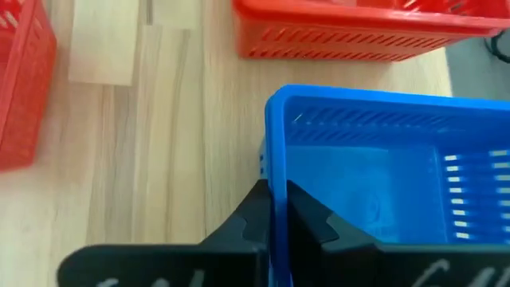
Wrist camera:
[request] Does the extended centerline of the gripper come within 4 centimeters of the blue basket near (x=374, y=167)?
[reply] no
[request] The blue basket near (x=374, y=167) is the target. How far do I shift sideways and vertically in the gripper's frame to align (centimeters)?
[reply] 8.0 centimeters to the right, then 2.7 centimeters down
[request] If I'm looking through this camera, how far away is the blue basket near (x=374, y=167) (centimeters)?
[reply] 19.2 centimeters
